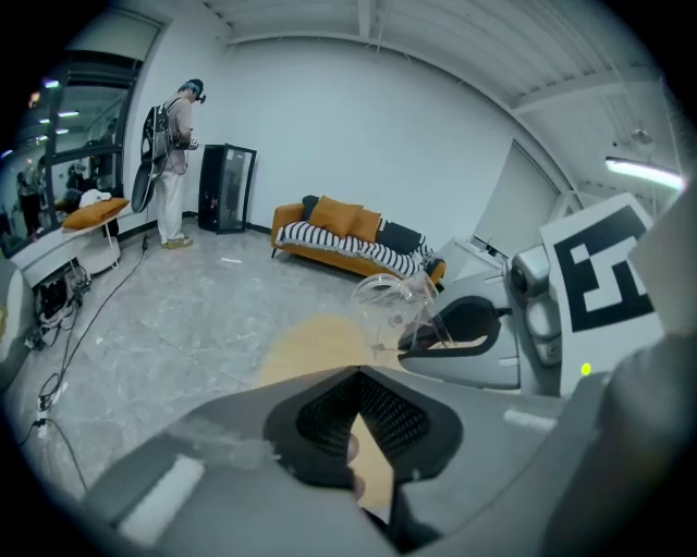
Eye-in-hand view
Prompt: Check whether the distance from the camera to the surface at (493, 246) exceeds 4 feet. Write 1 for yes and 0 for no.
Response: 1

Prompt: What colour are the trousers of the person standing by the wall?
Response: The person's trousers are white.

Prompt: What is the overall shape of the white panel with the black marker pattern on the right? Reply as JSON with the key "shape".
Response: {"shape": "rectangular"}

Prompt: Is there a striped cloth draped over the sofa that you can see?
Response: Yes, there is.

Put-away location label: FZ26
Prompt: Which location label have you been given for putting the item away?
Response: The put-away location label is FZ26.

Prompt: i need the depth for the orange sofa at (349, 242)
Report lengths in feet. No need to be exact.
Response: About 5 feet

